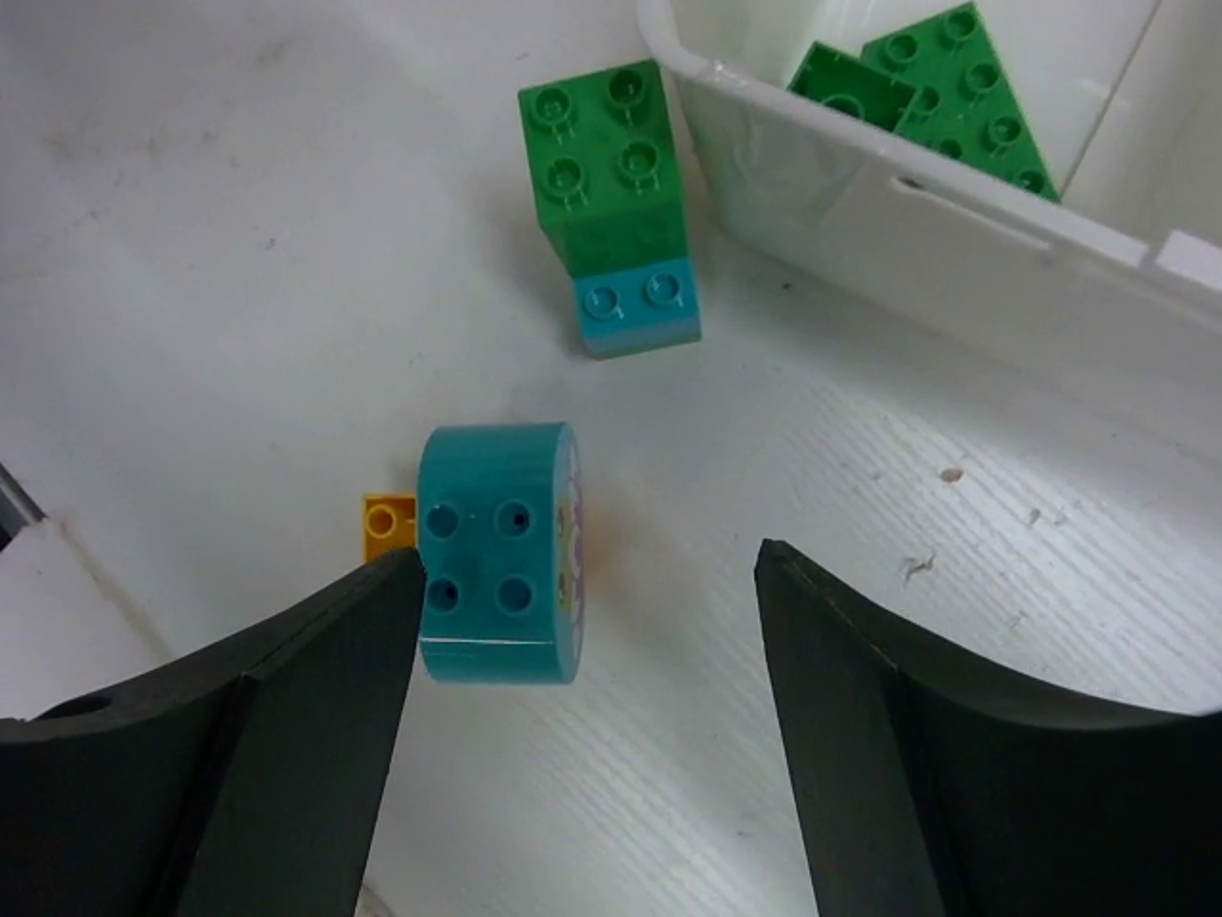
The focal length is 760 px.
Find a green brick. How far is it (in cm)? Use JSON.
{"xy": [600, 142], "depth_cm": 15.8}
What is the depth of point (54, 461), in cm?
24.4
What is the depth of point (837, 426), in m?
0.214
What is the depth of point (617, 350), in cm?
21.5
